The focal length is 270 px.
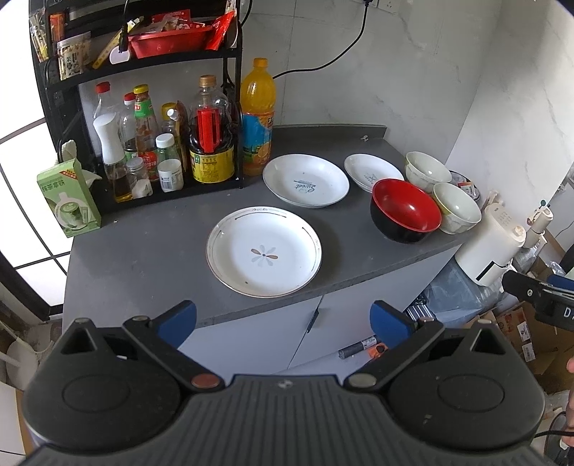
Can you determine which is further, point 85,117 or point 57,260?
point 57,260

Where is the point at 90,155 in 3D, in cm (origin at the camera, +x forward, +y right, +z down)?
(55.4, -51.2, -22.3)

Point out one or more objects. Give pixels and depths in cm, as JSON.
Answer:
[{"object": "gray tabletop", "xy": [151, 243], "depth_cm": 48.3}, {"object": "flower plate", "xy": [264, 251], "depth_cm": 49.3}, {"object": "larger plate", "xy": [306, 180], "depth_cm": 65.4}]

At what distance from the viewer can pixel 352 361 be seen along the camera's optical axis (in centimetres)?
109.6

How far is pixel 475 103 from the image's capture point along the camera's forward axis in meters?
0.914

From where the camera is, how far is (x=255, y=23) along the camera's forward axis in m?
0.499

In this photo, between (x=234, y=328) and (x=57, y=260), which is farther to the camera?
(x=57, y=260)

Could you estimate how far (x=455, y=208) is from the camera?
2.039ft

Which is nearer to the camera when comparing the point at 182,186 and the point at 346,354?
the point at 182,186

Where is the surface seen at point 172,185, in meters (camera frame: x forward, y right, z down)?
(0.556, -0.245, -0.118)

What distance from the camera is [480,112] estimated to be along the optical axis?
2.966 feet

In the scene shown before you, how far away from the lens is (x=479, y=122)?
0.932 metres

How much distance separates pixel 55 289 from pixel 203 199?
101.0cm

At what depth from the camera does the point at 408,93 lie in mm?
804

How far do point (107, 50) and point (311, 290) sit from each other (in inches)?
25.23

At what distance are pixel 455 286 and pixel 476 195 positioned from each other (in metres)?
0.428

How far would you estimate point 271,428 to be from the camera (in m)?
0.043

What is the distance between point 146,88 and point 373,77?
68.0cm
